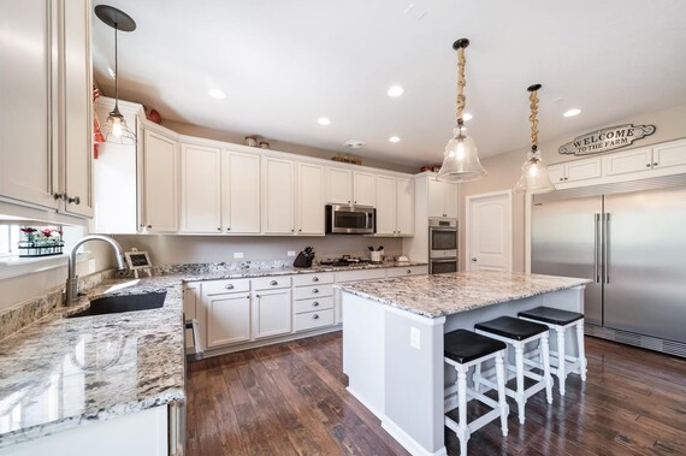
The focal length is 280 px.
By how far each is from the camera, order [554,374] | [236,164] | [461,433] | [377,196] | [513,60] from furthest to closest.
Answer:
[377,196] → [236,164] → [554,374] → [513,60] → [461,433]

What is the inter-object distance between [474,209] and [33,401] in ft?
16.8

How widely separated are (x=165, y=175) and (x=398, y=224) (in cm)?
327

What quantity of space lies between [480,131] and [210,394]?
4.00 meters

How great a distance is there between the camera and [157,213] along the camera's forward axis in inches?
113

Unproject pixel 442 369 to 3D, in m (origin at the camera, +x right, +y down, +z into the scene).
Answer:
(0.56, 0.79, 1.54)

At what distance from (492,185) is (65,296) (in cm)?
500

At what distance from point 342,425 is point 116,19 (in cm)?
296

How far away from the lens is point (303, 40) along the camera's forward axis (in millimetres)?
1941

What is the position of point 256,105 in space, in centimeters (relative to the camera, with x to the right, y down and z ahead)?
(-86, -125, 292)

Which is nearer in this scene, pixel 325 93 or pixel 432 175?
pixel 325 93

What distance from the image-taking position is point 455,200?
491 cm

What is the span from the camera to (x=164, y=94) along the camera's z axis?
273cm

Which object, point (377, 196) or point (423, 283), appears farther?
point (377, 196)

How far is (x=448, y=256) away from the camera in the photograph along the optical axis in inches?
189

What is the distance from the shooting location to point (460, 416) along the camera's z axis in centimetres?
160

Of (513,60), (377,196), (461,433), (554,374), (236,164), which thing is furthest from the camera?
(377,196)

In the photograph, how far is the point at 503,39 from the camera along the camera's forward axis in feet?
6.09

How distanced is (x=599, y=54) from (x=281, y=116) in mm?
2822

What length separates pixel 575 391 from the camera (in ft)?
7.22

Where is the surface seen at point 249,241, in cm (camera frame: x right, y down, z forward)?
(-123, 18, 385)

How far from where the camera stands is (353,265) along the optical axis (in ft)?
13.5
